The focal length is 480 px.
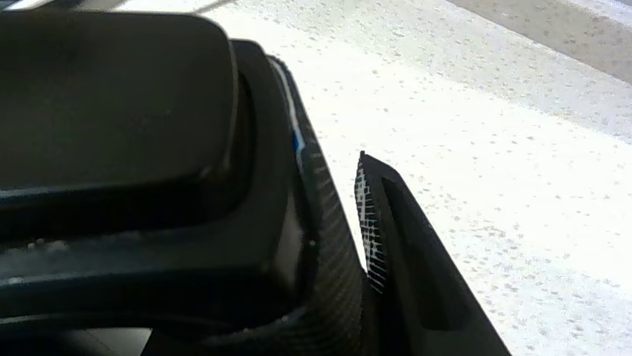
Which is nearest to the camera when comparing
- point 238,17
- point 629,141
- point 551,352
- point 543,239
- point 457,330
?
point 457,330

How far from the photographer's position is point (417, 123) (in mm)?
373

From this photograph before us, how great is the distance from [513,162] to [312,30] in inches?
7.96

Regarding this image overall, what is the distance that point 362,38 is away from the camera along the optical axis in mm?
428

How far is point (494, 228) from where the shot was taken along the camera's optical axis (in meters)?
0.321

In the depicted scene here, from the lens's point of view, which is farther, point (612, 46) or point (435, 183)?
point (612, 46)

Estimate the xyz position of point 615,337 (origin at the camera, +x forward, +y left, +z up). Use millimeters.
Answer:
(281, -167, -90)

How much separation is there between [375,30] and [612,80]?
194mm

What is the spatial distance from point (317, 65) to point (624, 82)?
9.66 inches

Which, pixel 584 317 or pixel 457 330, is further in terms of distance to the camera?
pixel 584 317

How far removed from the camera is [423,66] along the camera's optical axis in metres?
0.410

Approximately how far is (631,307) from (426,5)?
0.299 metres

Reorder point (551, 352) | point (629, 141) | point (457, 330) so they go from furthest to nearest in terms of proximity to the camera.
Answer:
1. point (629, 141)
2. point (551, 352)
3. point (457, 330)

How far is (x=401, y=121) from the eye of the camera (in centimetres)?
37.4

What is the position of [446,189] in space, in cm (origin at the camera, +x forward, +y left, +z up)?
(33.7, -8.8, -0.8)

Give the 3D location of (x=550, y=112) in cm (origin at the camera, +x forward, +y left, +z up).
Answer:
(38.6, -17.8, 4.9)

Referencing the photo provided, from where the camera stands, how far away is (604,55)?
0.407 meters

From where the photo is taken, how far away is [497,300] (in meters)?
0.290

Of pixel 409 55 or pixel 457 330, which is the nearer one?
pixel 457 330

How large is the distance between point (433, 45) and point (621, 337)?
26.0 cm

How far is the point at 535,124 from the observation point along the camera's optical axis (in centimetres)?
37.8

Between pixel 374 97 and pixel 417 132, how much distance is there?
0.046 metres

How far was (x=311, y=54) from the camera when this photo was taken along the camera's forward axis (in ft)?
1.356
